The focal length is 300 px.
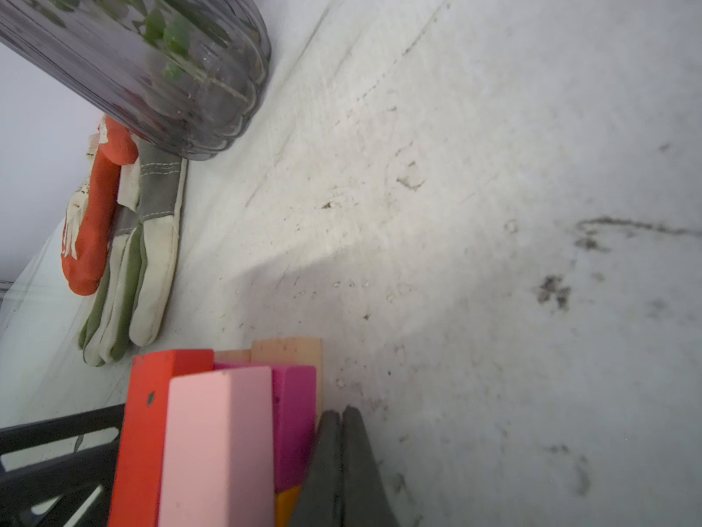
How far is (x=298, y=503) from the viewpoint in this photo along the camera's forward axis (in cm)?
6.2

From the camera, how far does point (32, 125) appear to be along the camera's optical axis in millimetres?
311

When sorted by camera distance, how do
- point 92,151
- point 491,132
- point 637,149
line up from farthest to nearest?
1. point 92,151
2. point 491,132
3. point 637,149

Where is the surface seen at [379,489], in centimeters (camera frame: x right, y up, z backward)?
(0.6, -4.5, -6.5)

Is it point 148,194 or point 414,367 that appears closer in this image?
point 414,367

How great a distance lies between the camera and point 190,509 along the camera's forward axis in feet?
0.235

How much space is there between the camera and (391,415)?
9.5 centimetres

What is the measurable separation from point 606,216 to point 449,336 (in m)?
0.048

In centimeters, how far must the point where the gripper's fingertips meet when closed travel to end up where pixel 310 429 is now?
0.8

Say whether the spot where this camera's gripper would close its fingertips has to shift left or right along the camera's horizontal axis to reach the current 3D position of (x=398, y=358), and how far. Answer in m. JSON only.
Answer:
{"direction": "right", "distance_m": 0.020}

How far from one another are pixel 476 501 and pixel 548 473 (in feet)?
0.062

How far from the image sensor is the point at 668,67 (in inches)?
2.95

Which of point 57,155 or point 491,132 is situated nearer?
point 491,132

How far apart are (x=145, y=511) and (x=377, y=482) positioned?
68mm

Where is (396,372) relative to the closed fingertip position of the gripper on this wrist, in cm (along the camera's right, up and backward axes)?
(2.0, 1.5, -0.1)

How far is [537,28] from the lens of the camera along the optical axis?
0.094 meters

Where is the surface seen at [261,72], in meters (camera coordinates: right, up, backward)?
(-0.052, 0.103, -0.166)

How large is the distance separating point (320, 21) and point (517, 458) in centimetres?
19.6

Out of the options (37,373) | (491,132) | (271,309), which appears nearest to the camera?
(491,132)

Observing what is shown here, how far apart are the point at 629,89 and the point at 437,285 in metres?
0.068

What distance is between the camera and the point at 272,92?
169 millimetres

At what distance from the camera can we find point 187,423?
79mm

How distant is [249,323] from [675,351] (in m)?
0.139

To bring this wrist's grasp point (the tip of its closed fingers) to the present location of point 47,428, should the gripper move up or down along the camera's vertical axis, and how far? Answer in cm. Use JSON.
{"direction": "down", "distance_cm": 3.0}

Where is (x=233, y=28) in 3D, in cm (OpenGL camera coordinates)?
(-6.1, 11.5, -14.9)

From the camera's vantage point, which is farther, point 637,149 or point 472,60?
point 472,60

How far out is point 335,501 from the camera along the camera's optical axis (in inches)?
2.57
